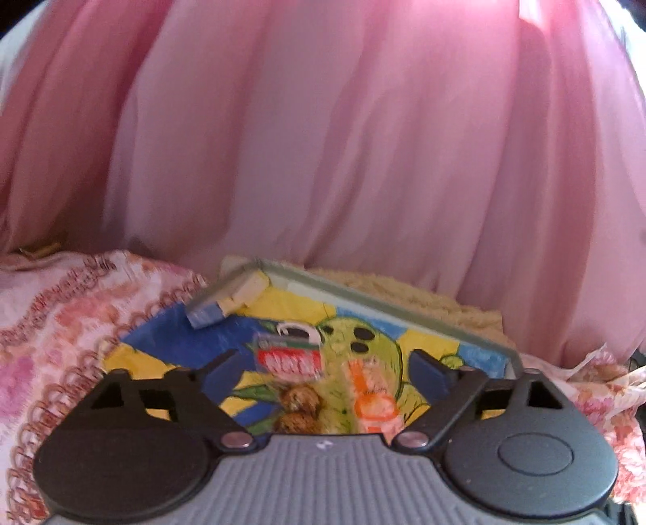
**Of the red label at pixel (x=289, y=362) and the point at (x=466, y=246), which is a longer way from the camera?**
The point at (x=466, y=246).

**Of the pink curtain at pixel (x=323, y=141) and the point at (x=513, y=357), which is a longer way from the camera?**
The pink curtain at pixel (x=323, y=141).

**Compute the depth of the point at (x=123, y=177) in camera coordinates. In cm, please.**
~35.1 centimeters.

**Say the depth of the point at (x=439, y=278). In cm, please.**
~45.0 centimeters.

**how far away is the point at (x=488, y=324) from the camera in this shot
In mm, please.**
~443 millimeters.

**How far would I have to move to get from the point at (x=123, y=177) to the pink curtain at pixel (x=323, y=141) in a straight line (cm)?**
~30.3 centimeters.

